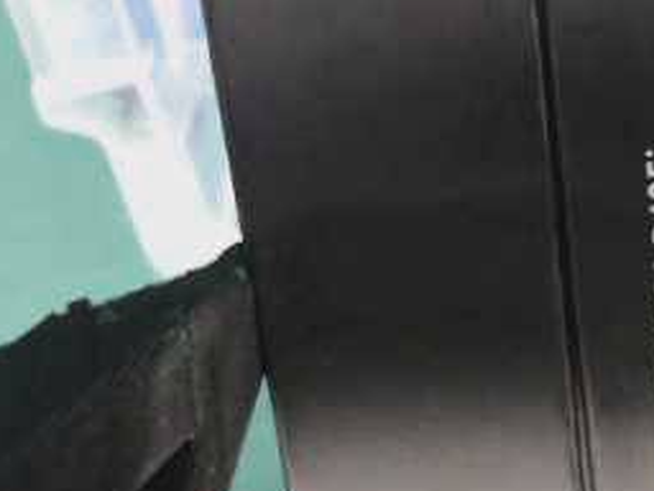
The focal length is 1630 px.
Input: How much distance separates the camera from the spot at pixel [297, 136] (cm)? Format: JSON
Output: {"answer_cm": 15.7}
Input: From where this photo was taken, how far away is the spot at pixel [57, 405] (cm)? Format: JSON
Output: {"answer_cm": 11.9}
Input: Which of the spot at pixel [259, 320] or the spot at pixel [154, 438] is the shorter distance from the camera? Format: JSON
Output: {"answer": "spot at pixel [154, 438]"}
Input: is the camera less than 9 centimeters away from the spot at pixel [387, 187]
Format: JSON
Output: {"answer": false}
Input: The spot at pixel [381, 487] — depth (cm)? Format: JSON
Output: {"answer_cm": 17.0}
Input: camera to the spot at pixel [167, 436] distance pls
Measure in cm. Format: JSON
Output: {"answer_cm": 13.8}
